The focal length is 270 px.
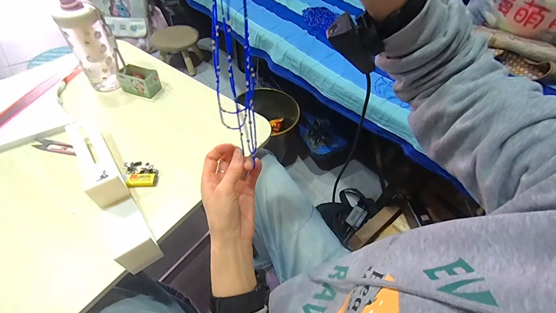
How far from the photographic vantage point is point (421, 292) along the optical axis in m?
0.230

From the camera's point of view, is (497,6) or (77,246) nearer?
(77,246)

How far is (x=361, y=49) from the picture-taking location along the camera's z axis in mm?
298

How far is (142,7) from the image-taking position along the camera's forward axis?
1.420 metres

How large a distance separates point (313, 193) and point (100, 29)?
0.812 m

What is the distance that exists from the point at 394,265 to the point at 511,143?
17.1cm

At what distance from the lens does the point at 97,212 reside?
1.437ft

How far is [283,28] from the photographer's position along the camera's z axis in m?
0.908

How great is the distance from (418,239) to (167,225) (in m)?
0.354

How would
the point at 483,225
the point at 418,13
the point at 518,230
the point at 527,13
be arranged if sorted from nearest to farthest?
the point at 518,230, the point at 483,225, the point at 418,13, the point at 527,13

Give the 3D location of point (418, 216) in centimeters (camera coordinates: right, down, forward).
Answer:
(43.4, 18.6, 83.4)

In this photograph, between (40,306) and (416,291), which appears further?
(40,306)

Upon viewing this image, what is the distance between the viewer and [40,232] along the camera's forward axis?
41.1 cm

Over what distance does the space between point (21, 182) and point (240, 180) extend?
0.390 m

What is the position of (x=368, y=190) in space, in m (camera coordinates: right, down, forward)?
(0.360, 0.135, 1.072)

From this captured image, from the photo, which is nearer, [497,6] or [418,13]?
[418,13]

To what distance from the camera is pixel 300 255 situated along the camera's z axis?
1.793 ft

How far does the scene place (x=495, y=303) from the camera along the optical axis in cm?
19.1

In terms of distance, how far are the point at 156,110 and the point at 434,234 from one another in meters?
0.560

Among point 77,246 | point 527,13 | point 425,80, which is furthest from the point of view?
point 527,13

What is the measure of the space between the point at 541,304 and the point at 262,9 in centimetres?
104.7

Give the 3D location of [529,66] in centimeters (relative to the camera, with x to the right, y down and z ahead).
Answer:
(71.9, -25.6, 77.0)

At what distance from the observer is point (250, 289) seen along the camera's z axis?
0.318 meters
